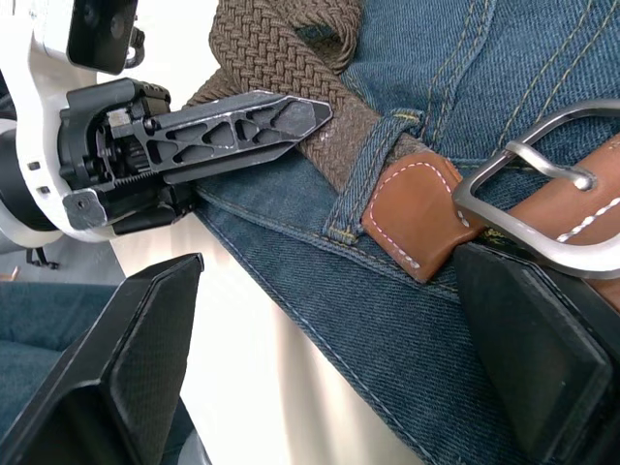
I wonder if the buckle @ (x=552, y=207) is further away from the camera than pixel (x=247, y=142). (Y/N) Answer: N
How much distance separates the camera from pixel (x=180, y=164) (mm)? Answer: 146mm
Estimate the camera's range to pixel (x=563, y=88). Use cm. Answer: 9.9cm
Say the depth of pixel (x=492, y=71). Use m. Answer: 0.112m
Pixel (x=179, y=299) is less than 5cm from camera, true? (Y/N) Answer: N
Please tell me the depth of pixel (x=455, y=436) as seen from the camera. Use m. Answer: 0.088m
